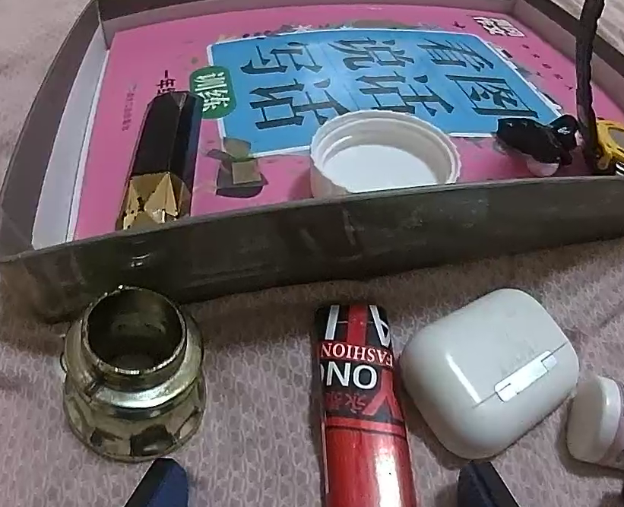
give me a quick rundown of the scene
A shallow grey tray sits on a pale patterned cloth, with a pink and blue Chinese-text book, a black-and-gold tube, a white cap and a few small items inside it. In front of the tray are a brass-coloured metal fitting, a red printed cylinder, a white rounded case and part of a white container at the right edge. Dark gripper tips show at the bottom.
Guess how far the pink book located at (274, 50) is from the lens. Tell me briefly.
23.9cm.
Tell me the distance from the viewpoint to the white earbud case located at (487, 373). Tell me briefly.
It's 12.2cm away.
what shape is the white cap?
Round, with a raised rim
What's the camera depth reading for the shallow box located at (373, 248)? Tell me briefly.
Maybe 13.9cm.
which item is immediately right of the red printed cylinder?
The white rounded case
